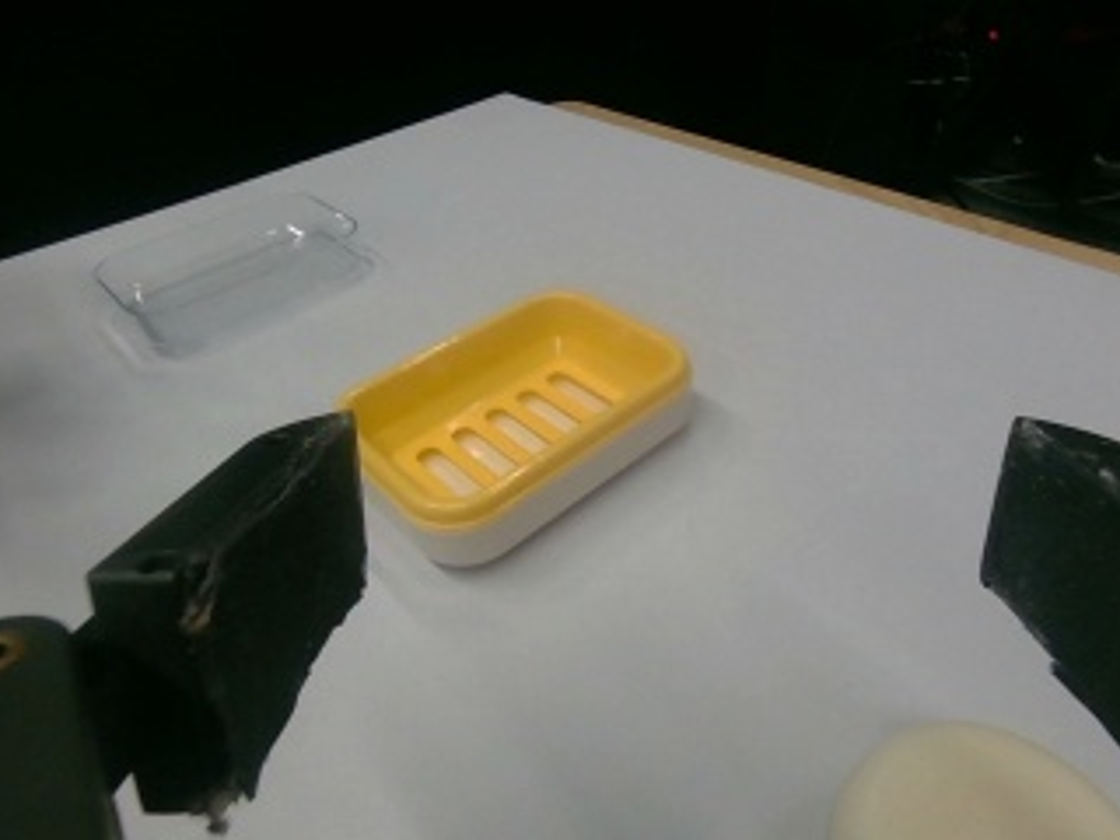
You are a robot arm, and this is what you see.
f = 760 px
If the goal is to get the round cream soap bar farther from the photo's vertical midline, should I tap its left or right side? left
Suppose the image is mirrored across its horizontal midline. Is the round cream soap bar then right or left of centre? right
